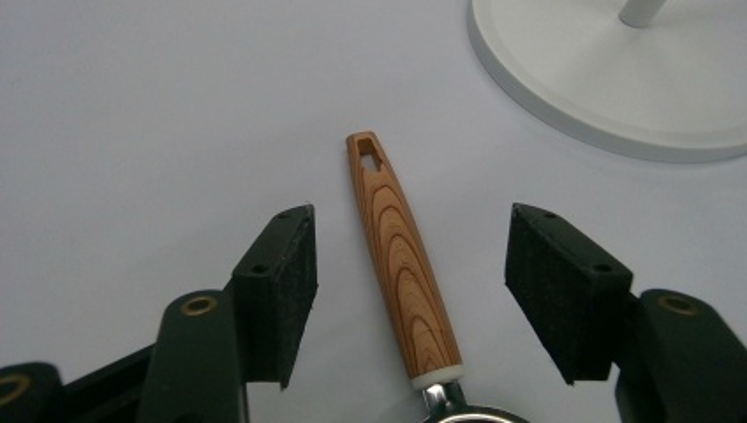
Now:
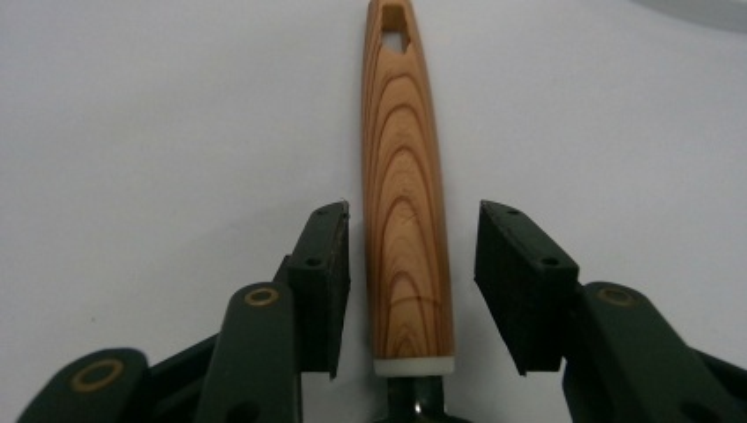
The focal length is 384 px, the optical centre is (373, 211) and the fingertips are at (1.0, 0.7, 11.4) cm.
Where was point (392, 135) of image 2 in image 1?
[386, 228]
